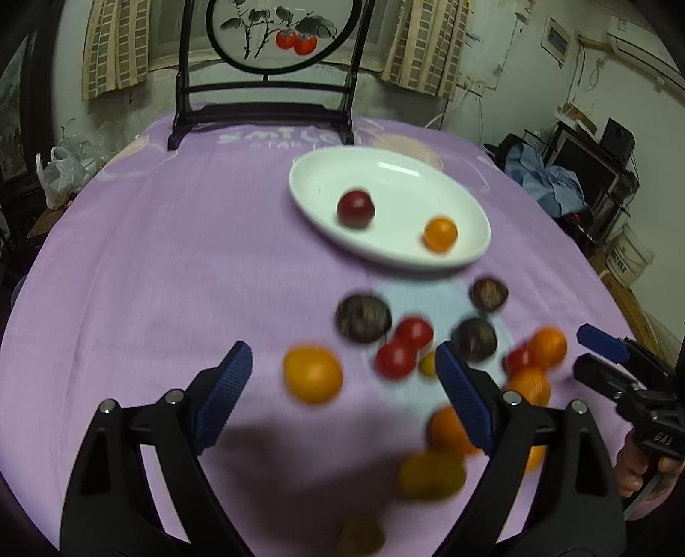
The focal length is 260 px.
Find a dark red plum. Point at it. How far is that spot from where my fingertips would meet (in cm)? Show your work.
Where the fingertips would meet: at (342, 340), depth ~ 13.1 cm
Dark red plum: at (355, 209), depth ~ 24.5 cm
Forward = object depth - fingertip depth = 24.5 - 13.1 = 11.4 cm
Right of the fingertips ~ 1.3 cm
Down from the fingertips ~ -9.4 cm
Straight-line distance = sqrt(forward**2 + right**2 + down**2) = sqrt(11.4**2 + 1.3**2 + (-9.4)**2) = 14.8 cm
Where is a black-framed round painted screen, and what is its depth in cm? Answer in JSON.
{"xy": [274, 64], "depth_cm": 35.9}
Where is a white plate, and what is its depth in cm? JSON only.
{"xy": [471, 202], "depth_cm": 32.6}
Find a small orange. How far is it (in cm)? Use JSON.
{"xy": [440, 234], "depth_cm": 25.0}
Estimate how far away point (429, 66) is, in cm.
73.2
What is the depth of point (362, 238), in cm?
26.4
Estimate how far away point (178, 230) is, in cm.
22.6
